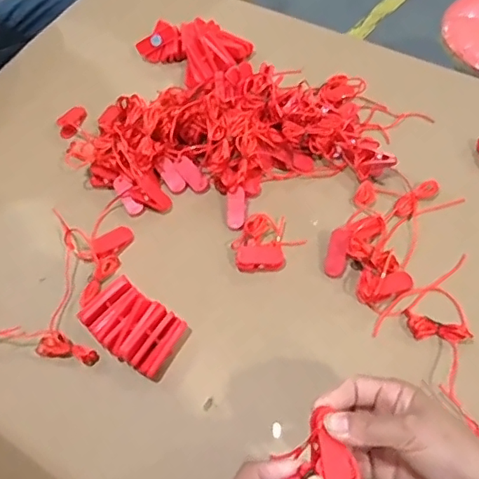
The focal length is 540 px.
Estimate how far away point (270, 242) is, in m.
0.575
